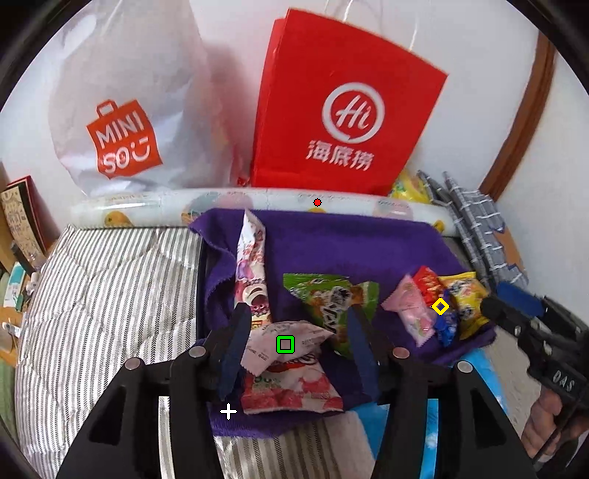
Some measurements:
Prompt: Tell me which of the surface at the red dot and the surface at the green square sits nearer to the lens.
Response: the surface at the green square

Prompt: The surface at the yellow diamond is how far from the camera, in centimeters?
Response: roughly 19.4 cm

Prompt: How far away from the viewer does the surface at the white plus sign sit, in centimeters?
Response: roughly 10.7 cm

